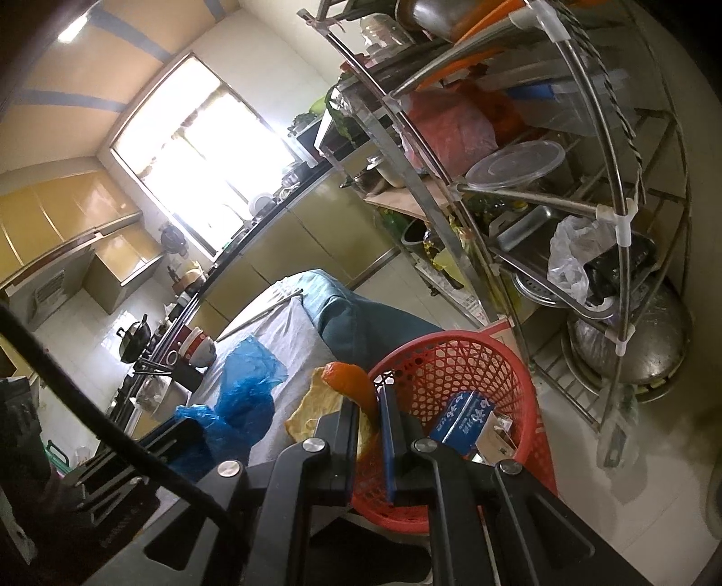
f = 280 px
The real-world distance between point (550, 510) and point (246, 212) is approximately 2.45 m.
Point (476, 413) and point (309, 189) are 1.60 m apart.
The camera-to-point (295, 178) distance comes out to 1.78 m.
